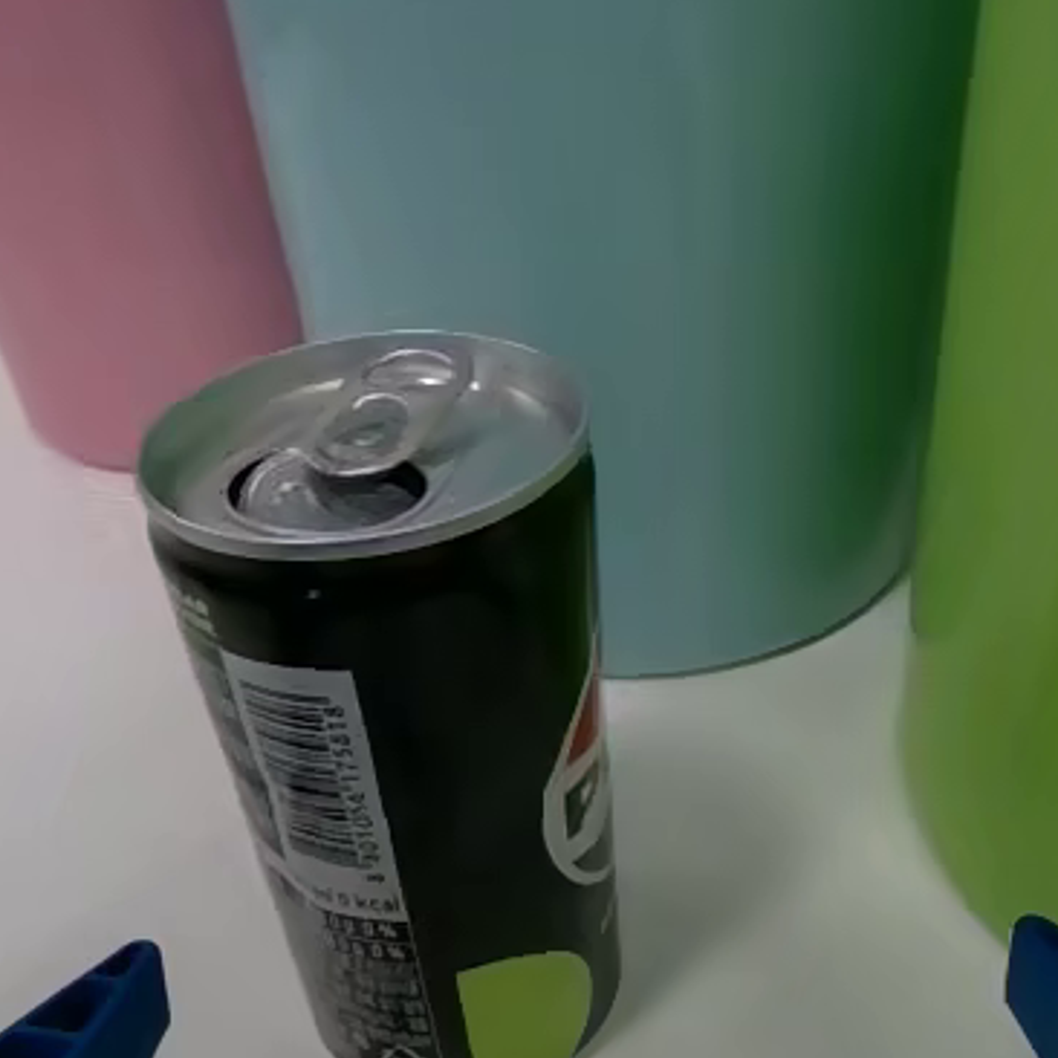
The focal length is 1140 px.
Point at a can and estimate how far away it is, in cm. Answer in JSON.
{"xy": [388, 611], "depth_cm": 11.7}
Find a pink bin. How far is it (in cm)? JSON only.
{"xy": [70, 76], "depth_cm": 27.0}
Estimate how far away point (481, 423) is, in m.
0.134
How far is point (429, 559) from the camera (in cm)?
11.6
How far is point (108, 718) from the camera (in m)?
0.254
